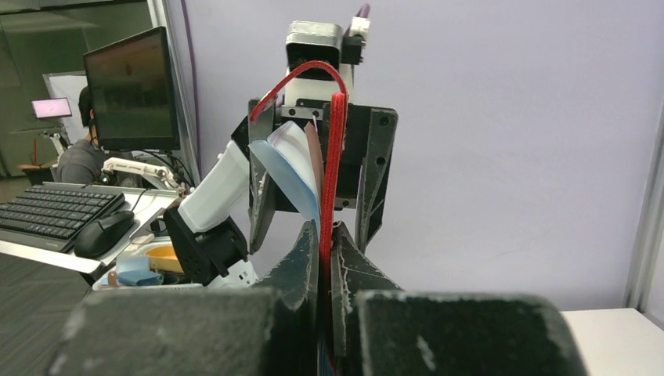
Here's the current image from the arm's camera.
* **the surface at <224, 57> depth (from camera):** 0.695m
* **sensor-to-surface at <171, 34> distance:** 0.675m
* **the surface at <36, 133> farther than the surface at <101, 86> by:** 3.258m
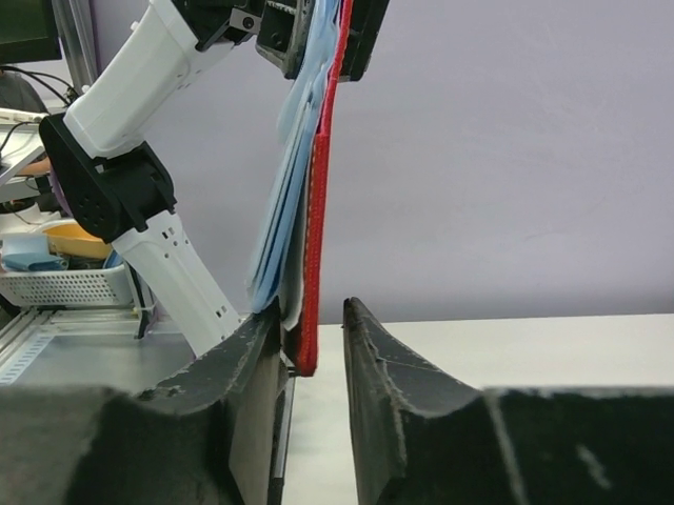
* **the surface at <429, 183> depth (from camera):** 0.757m
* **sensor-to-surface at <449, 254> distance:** 0.814m
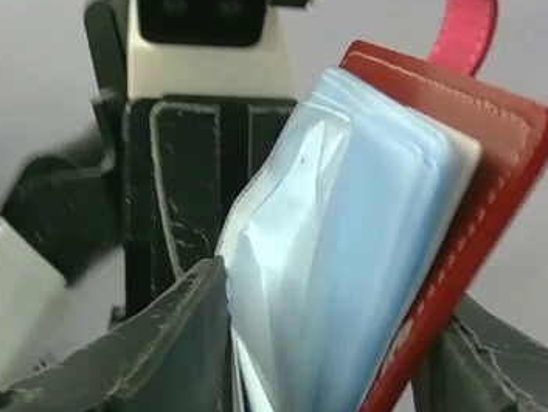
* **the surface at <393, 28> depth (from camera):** 0.656m
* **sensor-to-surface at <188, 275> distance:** 0.133m
